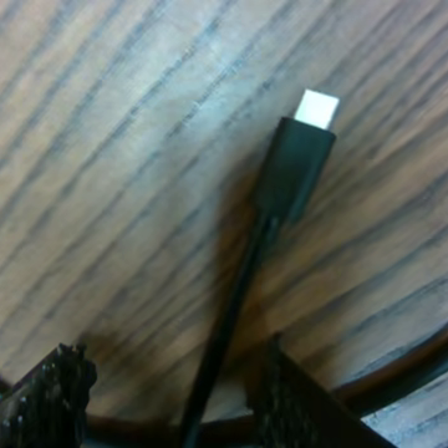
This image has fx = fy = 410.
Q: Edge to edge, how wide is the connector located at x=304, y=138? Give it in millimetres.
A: 12 mm
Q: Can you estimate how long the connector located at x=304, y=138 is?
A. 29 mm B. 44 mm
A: A
